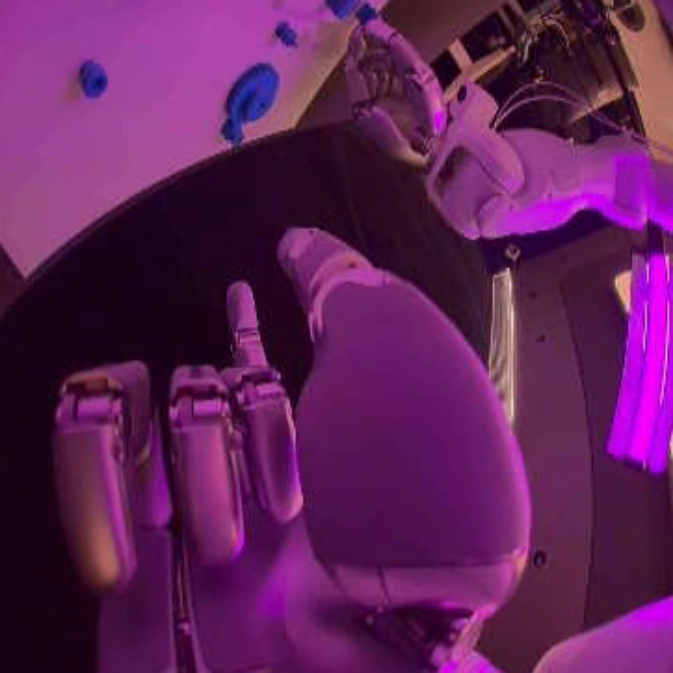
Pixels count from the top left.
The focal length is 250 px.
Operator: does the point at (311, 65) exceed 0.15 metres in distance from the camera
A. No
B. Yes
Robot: B
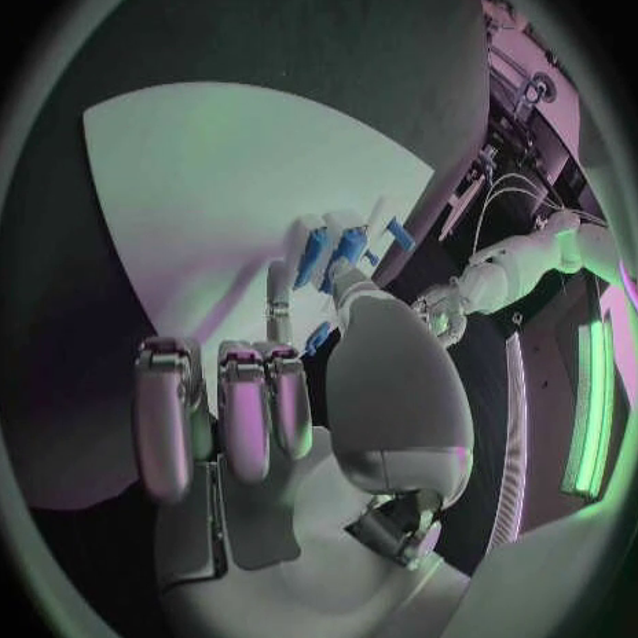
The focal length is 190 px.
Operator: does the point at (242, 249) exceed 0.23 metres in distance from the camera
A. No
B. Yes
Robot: A
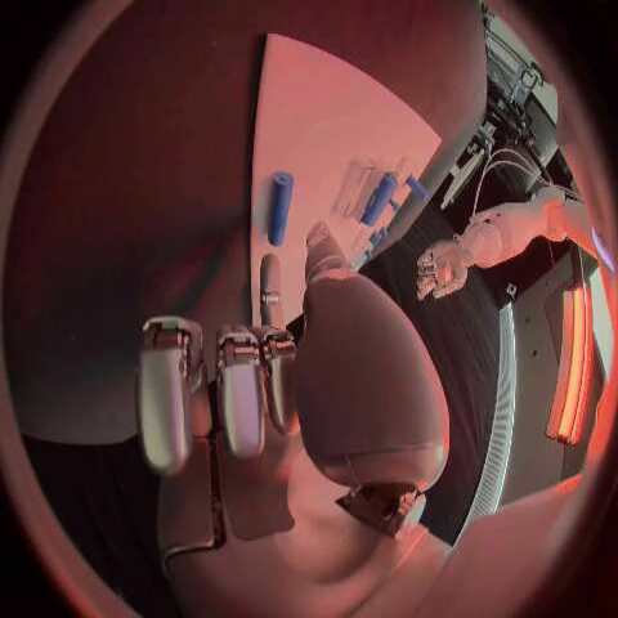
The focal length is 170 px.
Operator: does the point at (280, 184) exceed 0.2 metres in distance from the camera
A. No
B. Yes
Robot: A
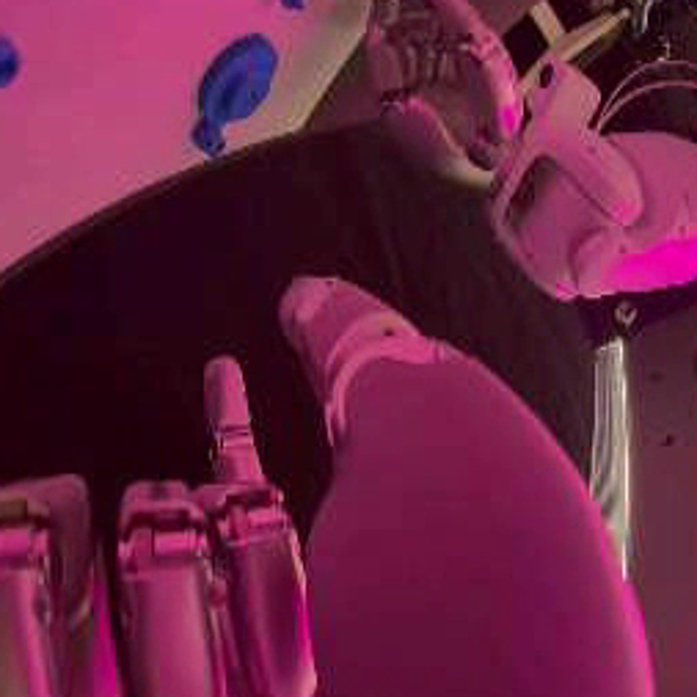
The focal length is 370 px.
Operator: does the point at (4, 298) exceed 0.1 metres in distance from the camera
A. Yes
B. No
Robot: A
